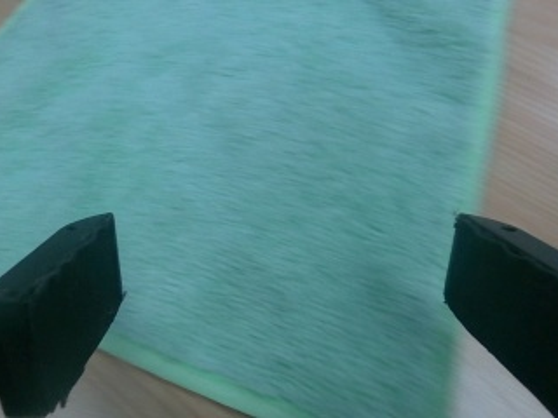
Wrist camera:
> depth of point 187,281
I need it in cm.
13.0
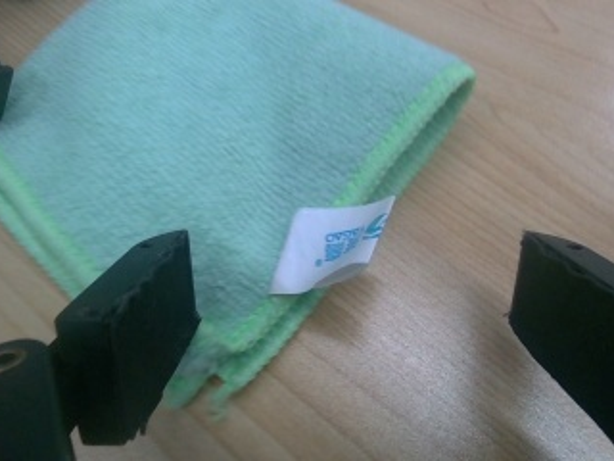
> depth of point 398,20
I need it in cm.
16.6
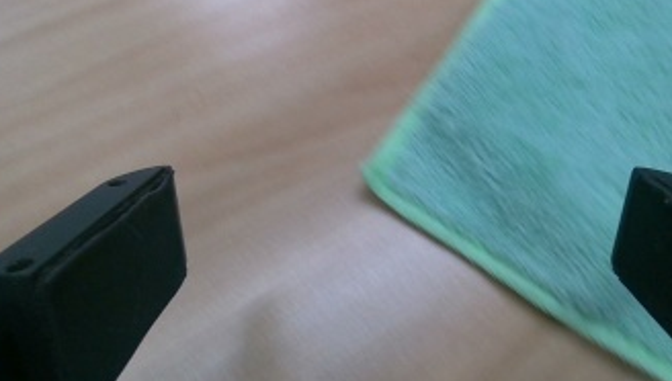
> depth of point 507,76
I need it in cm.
16.9
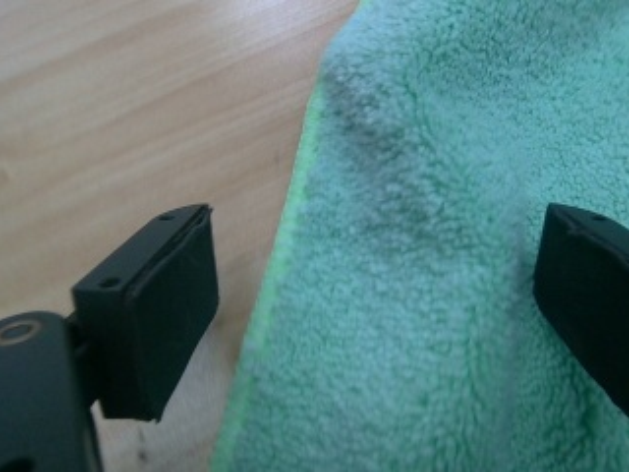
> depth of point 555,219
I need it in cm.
8.5
